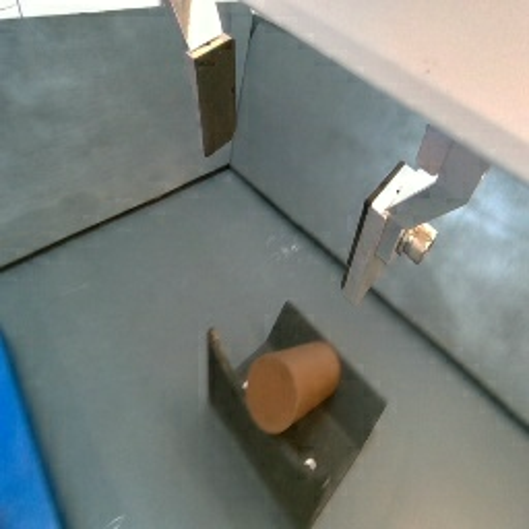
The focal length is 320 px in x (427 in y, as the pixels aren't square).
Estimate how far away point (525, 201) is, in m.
0.35
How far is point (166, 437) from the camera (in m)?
0.28
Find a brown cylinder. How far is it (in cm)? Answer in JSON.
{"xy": [284, 387], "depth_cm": 21.9}
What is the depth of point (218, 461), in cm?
27.4
